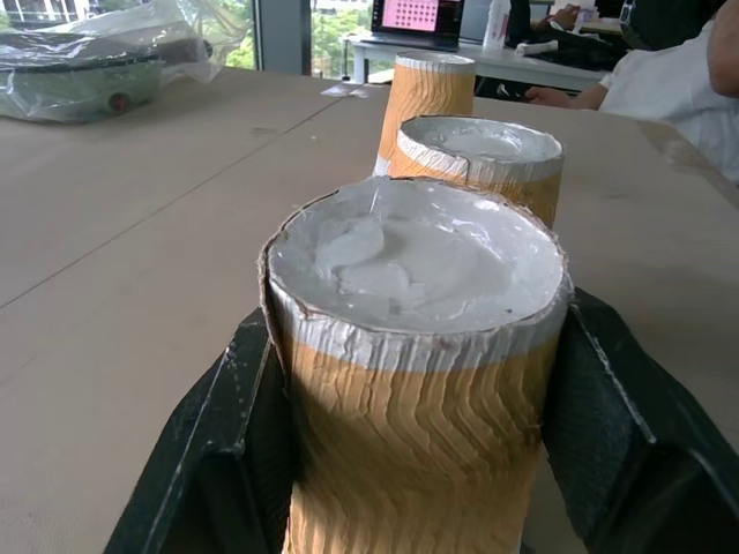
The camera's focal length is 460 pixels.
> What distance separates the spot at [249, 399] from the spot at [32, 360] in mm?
156 mm
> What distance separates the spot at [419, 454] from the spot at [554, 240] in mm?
45 mm
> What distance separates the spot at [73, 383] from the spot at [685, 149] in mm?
611 mm
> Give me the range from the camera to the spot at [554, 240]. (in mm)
84 mm
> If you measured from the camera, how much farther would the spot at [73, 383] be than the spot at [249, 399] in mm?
101 mm
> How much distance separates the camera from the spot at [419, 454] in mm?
69 mm
